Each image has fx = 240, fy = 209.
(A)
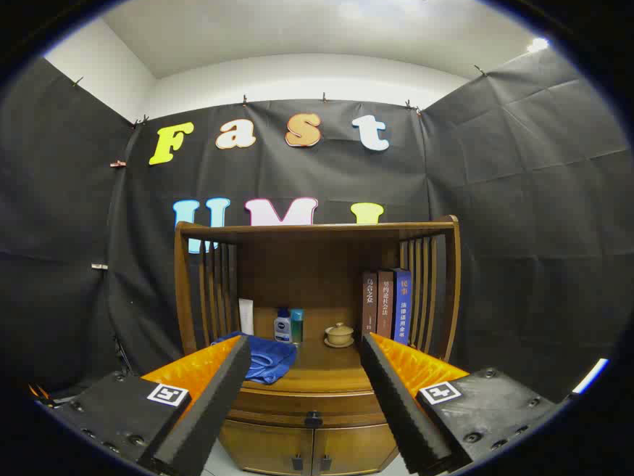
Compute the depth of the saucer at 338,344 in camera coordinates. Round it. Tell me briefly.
I'd estimate 0.62 m.

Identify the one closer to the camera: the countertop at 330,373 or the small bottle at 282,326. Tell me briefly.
The countertop, it seems.

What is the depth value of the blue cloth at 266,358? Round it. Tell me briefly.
Around 0.45 m.

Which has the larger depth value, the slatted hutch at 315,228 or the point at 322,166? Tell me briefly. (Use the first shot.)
The point at 322,166 is the more distant one.

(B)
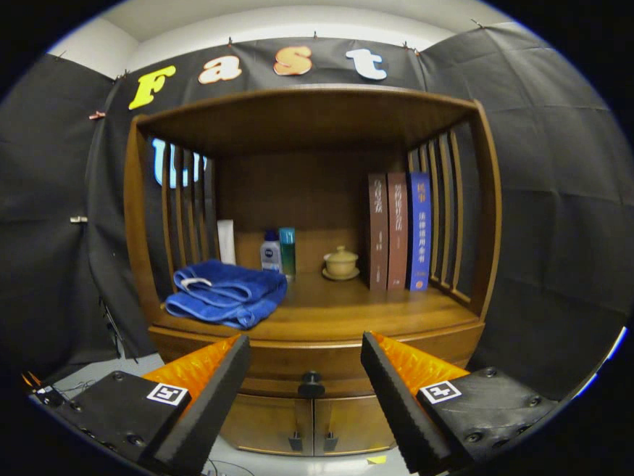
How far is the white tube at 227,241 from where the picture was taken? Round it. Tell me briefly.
Close to 0.55 m.

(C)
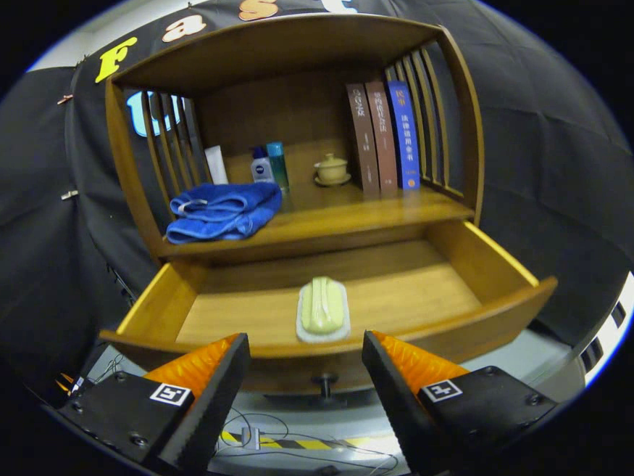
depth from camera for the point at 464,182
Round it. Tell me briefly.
Approximately 0.32 m.

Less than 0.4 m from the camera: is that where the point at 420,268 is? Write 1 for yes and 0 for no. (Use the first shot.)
0

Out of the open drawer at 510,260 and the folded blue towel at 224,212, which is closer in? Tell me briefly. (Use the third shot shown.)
The nearer one is the open drawer.

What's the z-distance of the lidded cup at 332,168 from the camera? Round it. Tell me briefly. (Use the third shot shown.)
I'd estimate 0.52 m.

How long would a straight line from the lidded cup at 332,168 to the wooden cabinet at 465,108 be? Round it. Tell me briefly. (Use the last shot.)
Just about 0.33 m.

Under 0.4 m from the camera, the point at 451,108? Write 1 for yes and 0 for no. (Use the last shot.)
0

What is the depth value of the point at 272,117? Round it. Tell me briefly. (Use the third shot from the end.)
Depth: 1.24 m.

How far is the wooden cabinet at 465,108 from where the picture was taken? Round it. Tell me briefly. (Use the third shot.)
Approximately 0.25 m.

